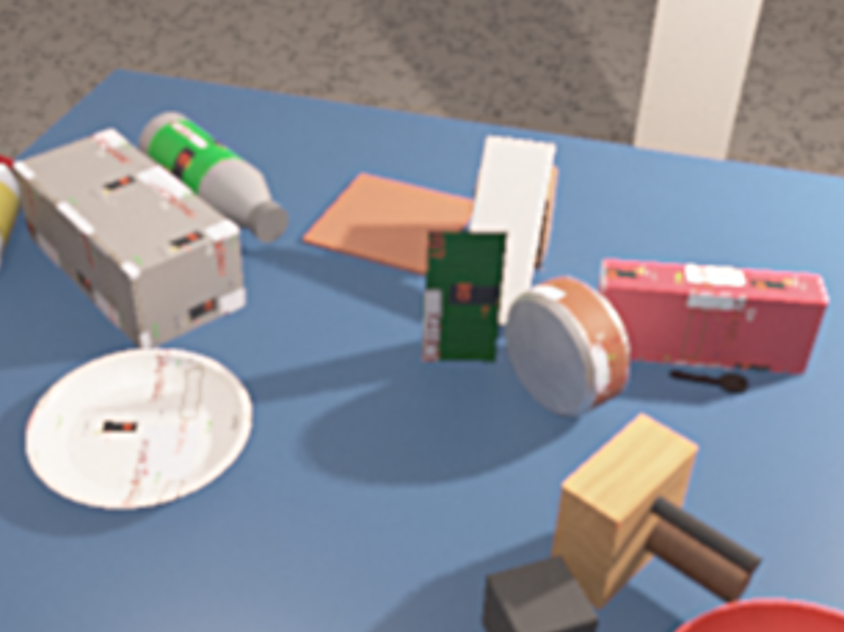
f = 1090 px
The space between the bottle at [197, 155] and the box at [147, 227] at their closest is 2.9 cm.
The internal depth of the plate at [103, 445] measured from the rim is 1.1 cm.
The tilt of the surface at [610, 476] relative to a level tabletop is 0°.
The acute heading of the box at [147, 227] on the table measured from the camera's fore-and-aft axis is 43°.
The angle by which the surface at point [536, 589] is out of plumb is 90°.
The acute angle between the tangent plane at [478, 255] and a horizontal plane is 90°.
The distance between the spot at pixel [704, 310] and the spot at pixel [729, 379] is 5.2 cm.
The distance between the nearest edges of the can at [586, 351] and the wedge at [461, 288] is 0.6 cm.
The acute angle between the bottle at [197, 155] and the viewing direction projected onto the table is 42°.
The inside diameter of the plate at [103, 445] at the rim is 13.0 cm.
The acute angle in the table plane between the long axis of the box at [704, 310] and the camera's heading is 86°.
